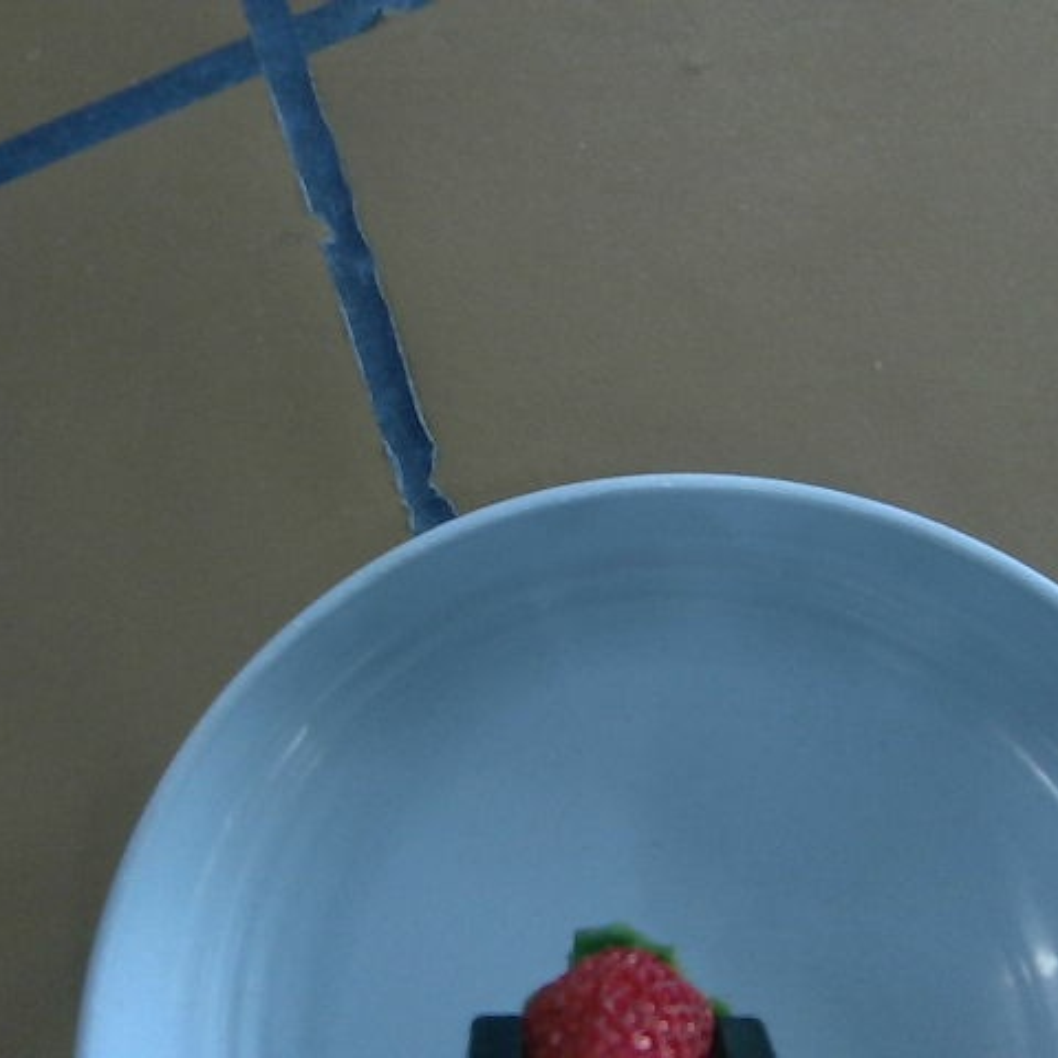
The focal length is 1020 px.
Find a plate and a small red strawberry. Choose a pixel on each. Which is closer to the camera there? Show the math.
Plate: at (776, 726), depth ~ 18.1 cm
Small red strawberry: at (624, 1003), depth ~ 14.5 cm
Compare the depths: 14.5 < 18.1
Closer: small red strawberry
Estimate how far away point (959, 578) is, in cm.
16.3
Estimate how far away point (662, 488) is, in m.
0.168
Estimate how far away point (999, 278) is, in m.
0.190
